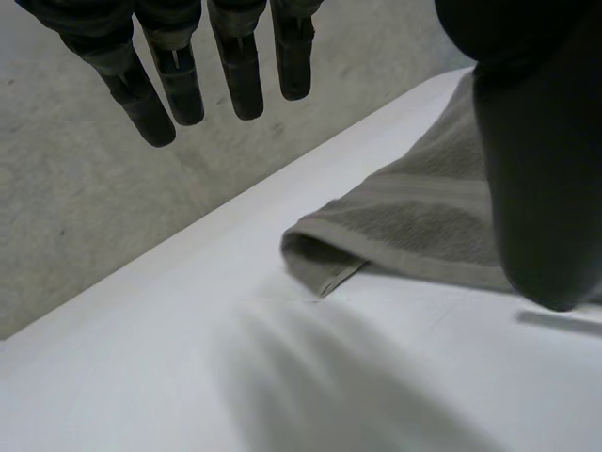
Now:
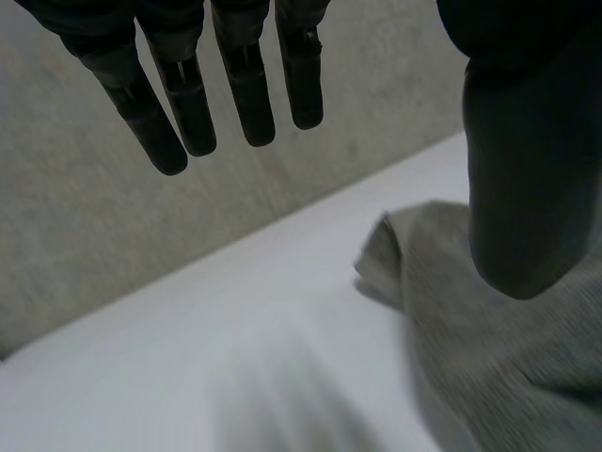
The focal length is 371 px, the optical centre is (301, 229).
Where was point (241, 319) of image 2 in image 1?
[143, 346]
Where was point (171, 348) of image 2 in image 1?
[58, 395]
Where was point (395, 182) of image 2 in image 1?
[325, 160]
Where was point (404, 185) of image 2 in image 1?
[334, 163]
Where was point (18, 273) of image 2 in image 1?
out of view
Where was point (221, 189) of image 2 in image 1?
[128, 189]
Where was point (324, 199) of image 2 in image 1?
[251, 187]
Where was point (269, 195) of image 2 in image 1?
[187, 189]
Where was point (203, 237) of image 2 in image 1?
[114, 246]
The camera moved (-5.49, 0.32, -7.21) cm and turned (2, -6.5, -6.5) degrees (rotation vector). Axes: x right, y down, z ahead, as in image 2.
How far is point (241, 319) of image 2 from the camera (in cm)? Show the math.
Same point in image 1: (143, 346)
Lens distortion: small
Without the rotation = (143, 346) rotated by (-2, 6.5, 6.5) degrees = (177, 339)
Parallax in x = 177 - 241 = -64 px
Pixels from centre = 177 - 301 = -124 px
Depth = (focal length * move right - pixels from centre * move ahead) / parallax = (371 * (-5.49) - (-124) * (-7.21)) / (-64) = (-2036.79 - 894.04) / (-64) = -2930.83 / (-64) = 45.8 cm
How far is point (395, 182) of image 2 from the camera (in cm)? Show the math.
Same point in image 1: (325, 160)
Lens distortion: small
Without the rotation = (325, 160) rotated by (-2, 6.5, 6.5) degrees = (374, 178)
Parallax in x = 374 - 395 = -21 px
Pixels from centre = 374 - 301 = 73 px
Depth = (focal length * move right - pixels from centre * move ahead) / parallax = (371 * (-5.49) - 73 * (-7.21)) / (-21) = (-2036.79 - (-526.33)) / (-21) = -1510.46 / (-21) = 71.9 cm
